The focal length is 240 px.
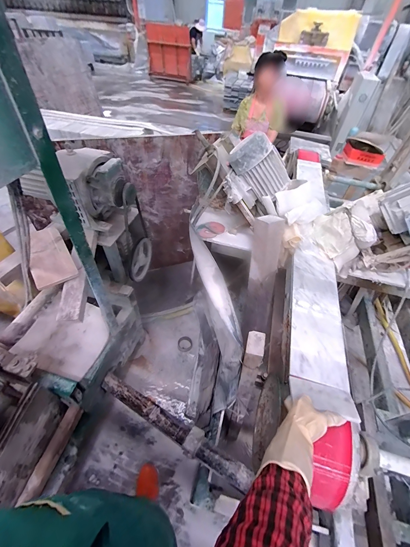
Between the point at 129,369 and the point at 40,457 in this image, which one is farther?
the point at 129,369

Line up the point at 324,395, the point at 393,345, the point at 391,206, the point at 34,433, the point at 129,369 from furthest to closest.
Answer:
the point at 393,345, the point at 129,369, the point at 391,206, the point at 34,433, the point at 324,395

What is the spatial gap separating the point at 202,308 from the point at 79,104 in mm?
2011

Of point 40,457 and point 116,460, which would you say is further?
point 116,460

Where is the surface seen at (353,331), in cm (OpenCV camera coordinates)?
(100.0, 39.3, 159.9)

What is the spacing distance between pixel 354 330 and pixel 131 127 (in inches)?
76.82

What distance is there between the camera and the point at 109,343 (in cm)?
101.0

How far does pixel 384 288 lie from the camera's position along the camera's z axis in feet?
3.509

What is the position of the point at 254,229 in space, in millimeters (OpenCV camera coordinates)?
(196, -171, 929)

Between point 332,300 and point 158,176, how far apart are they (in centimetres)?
98.1

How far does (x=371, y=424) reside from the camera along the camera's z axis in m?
0.850

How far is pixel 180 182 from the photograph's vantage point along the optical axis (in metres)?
1.304

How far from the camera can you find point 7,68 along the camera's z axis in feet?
1.243

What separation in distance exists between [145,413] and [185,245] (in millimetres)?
1093

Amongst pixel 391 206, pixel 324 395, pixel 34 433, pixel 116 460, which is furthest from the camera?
pixel 116 460

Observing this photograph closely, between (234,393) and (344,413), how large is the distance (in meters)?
0.352

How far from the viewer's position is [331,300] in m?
0.792

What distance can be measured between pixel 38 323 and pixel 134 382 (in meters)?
0.563

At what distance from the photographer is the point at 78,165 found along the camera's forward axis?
31.07 inches

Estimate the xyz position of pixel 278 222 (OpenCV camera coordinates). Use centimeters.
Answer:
(26.7, -18.2, 85.6)

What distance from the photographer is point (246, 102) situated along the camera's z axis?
71.12 inches

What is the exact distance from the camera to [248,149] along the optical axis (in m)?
0.808
